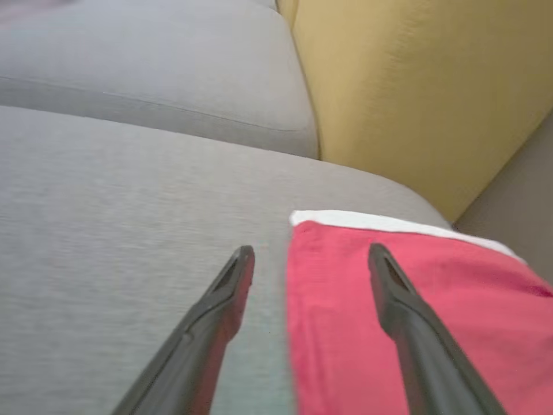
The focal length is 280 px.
Could you work out the distance between the yellow backrest at column 427, row 86 and the spot at pixel column 110, row 71 (cm)? Use a full sentence.
=> The yellow backrest at column 427, row 86 and the spot at pixel column 110, row 71 sit about 45.2 centimeters from each other.
Could you work out the distance between the spot at pixel column 105, row 72 and the spot at pixel column 519, row 184 (cm)? Use a full sentence.
=> The spot at pixel column 105, row 72 and the spot at pixel column 519, row 184 sit about 68.7 centimeters from each other.
Could you work out the distance between the spot at pixel column 97, row 173 and the spot at pixel column 10, row 287 (cm)? Use a full sentence.
=> The spot at pixel column 97, row 173 and the spot at pixel column 10, row 287 sit about 11.1 centimeters from each other.
Could you work out the distance between the spot at pixel column 505, row 62 and the spot at pixel column 199, row 49 (cm)? Use a full sentence.
=> The spot at pixel column 505, row 62 and the spot at pixel column 199, row 49 sit about 52.6 centimeters from each other.
What distance is the spot at pixel column 110, row 71 from the camera at (cm)? Use a full sentence.
=> The spot at pixel column 110, row 71 lies at roughly 45.3 centimeters from the camera.
